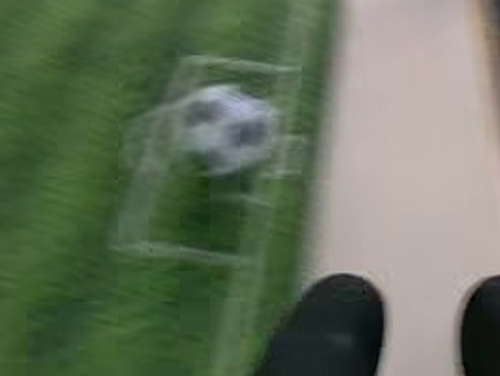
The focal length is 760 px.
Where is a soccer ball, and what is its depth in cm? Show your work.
Location: (229, 126)
Edge pixels: (180, 130), (277, 130)
Size in the image = 277 - 180 = 97 px
Real size ≈ 2.6 cm
Depth = focal length · real size / size in the image = 760 · 2.6 / 97 = 20.4 cm
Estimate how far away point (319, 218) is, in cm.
19.1
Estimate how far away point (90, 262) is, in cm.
17.5
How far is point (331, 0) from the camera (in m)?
0.256
